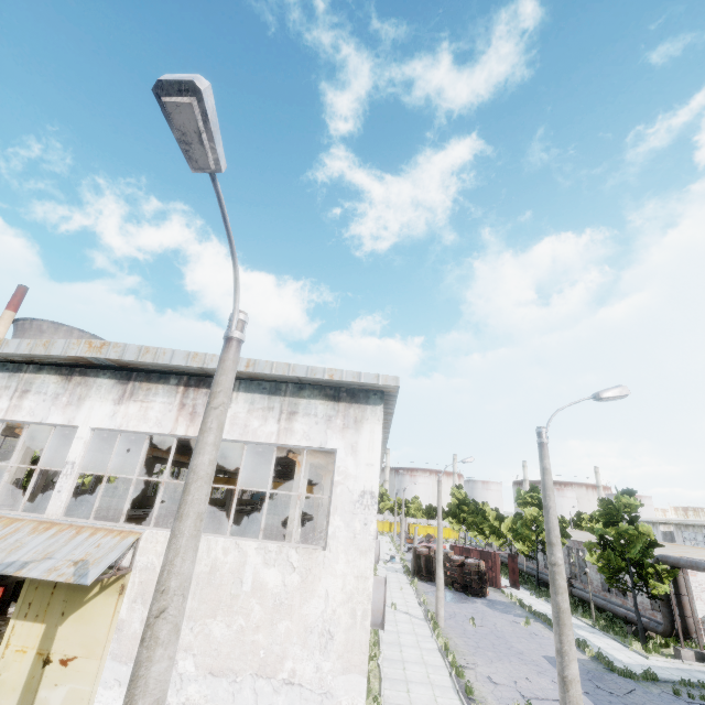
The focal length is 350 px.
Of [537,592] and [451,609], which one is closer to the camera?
[451,609]

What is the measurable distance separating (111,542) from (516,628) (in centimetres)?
2538

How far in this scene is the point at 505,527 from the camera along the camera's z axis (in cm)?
4197

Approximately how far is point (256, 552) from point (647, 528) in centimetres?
2665

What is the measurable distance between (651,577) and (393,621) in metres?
16.7

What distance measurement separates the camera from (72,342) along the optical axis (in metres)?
11.6

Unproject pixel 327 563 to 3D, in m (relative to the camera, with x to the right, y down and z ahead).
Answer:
(-0.65, 5.53, 9.23)

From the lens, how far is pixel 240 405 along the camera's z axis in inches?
435

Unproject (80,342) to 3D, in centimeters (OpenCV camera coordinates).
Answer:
(-889, -34, 1155)

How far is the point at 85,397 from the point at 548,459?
14.1 m

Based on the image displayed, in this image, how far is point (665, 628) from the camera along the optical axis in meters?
21.3

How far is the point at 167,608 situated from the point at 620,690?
2224cm

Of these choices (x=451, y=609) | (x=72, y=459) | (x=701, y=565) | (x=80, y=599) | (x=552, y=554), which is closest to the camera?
(x=552, y=554)

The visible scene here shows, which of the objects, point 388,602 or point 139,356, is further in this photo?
point 388,602

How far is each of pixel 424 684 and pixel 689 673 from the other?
15448 mm

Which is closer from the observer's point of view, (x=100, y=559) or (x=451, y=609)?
(x=100, y=559)

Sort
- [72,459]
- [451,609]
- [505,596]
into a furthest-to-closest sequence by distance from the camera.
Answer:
[505,596] → [451,609] → [72,459]

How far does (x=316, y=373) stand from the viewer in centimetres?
1065

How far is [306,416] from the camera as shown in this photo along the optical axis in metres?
10.8

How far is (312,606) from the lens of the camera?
350 inches

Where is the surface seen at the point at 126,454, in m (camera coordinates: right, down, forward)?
(-16.52, 7.43, 25.72)

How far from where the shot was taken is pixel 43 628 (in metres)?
9.02

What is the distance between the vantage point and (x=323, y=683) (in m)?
8.29
